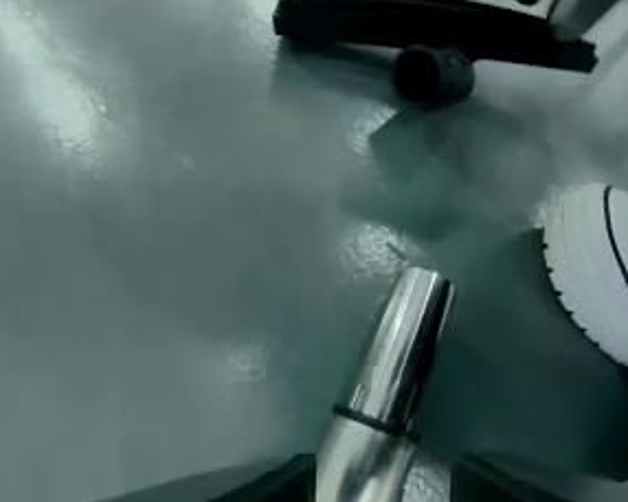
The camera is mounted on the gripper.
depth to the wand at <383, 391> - 0.150 meters
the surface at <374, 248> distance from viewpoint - 0.205 meters
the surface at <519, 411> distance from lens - 0.164 meters
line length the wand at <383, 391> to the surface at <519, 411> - 0.097 meters
